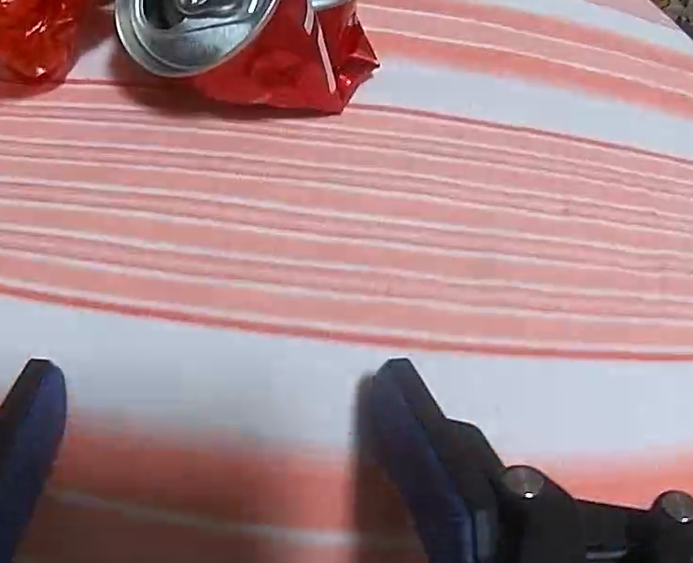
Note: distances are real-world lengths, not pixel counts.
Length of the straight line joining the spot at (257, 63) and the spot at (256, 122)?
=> Approx. 2.2 centimeters.
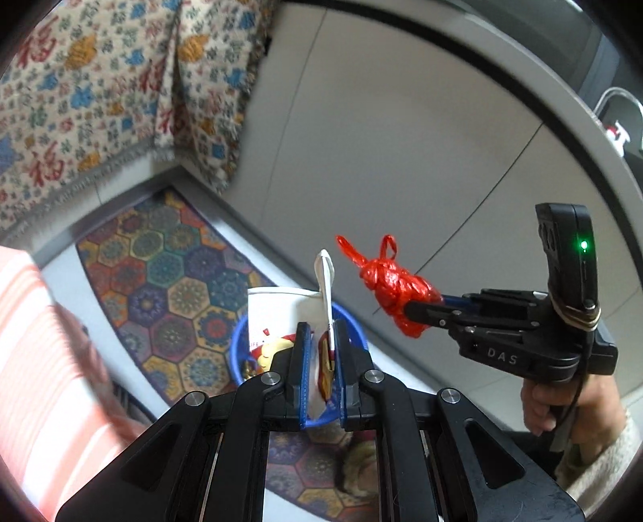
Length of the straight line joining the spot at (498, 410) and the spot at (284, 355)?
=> Approx. 60.5 centimeters.
